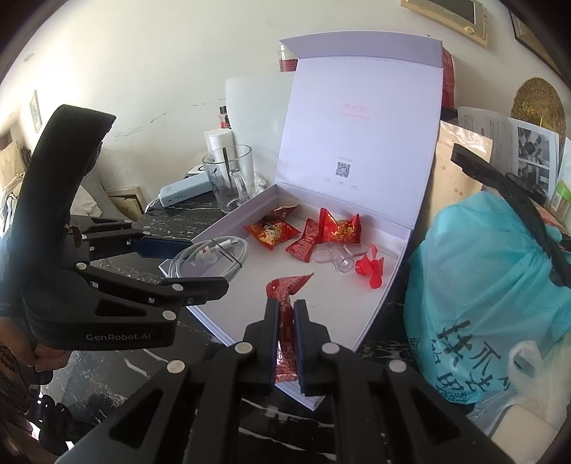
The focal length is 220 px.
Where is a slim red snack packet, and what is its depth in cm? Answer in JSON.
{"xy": [345, 232], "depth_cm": 27.6}
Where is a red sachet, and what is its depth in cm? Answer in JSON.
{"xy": [282, 287], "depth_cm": 13.1}
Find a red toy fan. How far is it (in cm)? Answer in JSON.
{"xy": [365, 266], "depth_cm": 25.7}
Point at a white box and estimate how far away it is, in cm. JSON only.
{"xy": [365, 99], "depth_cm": 22.6}
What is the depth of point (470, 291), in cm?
9.8
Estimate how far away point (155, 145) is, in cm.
66.4
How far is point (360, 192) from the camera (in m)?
0.270
